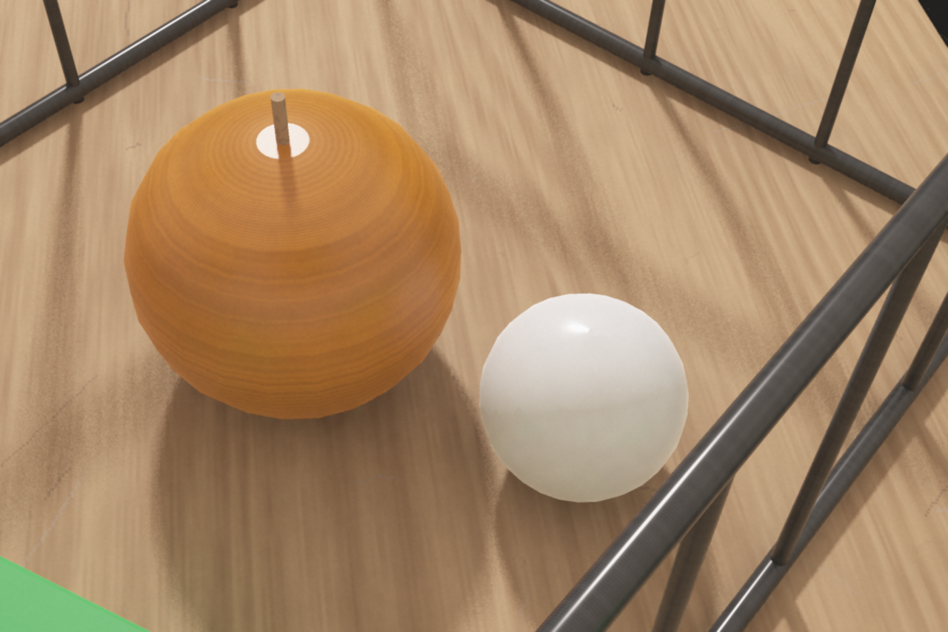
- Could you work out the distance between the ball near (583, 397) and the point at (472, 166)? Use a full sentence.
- Going straight from the ball near (583, 397) to the point at (472, 166) covers 10.4 cm.
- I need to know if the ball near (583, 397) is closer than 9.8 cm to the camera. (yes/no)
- no
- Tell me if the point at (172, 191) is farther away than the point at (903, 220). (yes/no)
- yes
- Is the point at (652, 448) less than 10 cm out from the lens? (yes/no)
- no
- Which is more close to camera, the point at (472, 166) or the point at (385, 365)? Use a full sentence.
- In this photo, of the point at (472, 166) and the point at (385, 365), the one closer to the camera is the point at (385, 365).
